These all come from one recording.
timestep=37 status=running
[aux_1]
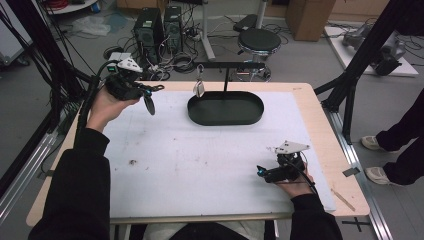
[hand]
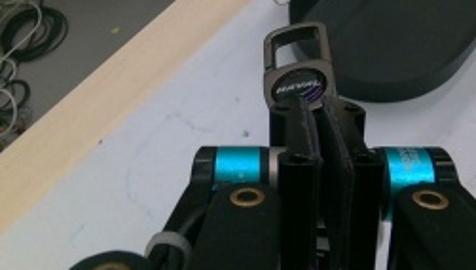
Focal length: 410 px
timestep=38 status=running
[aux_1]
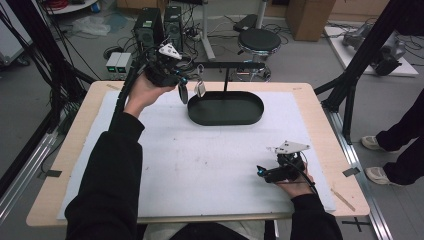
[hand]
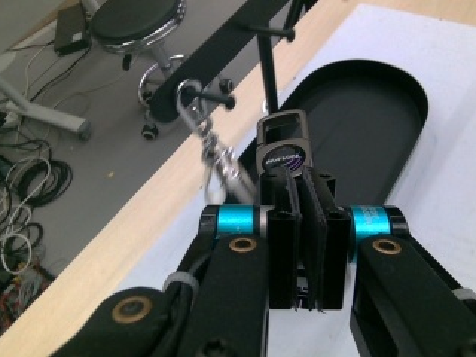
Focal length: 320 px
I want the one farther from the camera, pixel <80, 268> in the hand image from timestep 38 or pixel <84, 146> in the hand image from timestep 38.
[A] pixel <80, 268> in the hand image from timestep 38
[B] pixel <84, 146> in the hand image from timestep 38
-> B
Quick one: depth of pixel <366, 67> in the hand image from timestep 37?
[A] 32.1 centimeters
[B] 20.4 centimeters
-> A
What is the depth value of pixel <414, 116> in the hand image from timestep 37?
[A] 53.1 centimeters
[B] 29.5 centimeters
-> B
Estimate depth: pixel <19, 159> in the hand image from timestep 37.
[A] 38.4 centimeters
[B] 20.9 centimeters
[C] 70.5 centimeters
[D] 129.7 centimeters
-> A
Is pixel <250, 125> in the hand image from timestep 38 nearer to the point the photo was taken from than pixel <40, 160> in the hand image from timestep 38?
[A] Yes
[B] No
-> A
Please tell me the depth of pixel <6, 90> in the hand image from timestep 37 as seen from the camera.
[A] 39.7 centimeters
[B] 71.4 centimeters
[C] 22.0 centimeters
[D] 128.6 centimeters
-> D
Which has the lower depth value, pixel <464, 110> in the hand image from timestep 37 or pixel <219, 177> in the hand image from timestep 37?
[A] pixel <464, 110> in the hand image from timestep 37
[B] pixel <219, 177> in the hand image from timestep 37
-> B
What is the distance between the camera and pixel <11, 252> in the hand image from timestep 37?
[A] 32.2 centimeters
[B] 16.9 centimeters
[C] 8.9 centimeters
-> A
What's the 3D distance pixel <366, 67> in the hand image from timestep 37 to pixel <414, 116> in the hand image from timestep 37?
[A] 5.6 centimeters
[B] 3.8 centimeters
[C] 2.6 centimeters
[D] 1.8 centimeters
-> A
